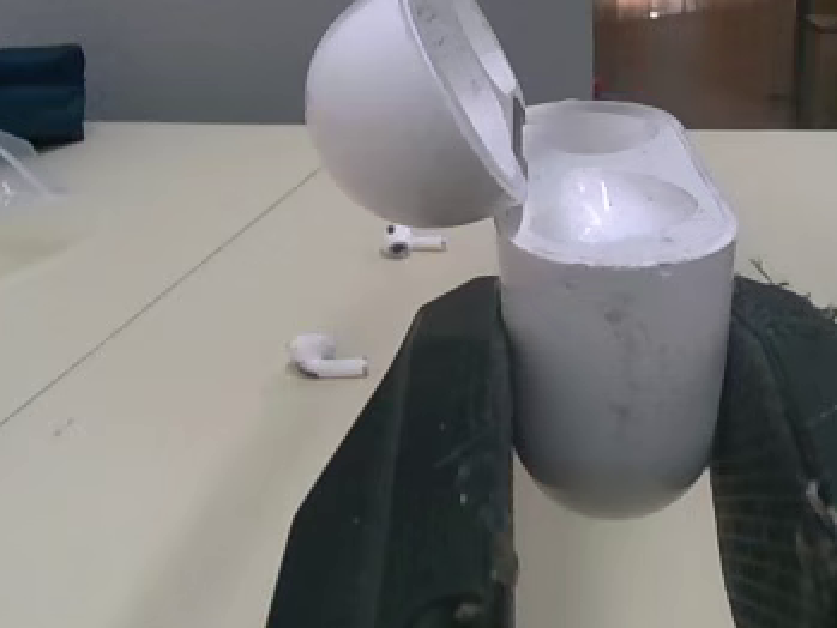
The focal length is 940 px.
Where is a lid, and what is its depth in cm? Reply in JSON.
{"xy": [413, 94], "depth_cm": 7.4}
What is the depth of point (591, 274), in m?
0.073
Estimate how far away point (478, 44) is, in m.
0.085
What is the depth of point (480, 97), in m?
0.080
